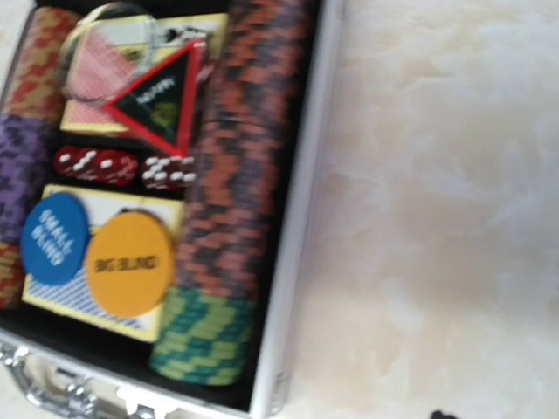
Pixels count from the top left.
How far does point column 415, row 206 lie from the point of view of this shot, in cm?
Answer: roughly 19.1 centimetres
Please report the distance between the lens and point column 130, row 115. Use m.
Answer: roughly 0.205 metres
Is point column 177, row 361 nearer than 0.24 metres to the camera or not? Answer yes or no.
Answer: yes
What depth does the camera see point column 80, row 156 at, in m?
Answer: roughly 0.230 metres
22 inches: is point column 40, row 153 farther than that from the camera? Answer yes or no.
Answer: no
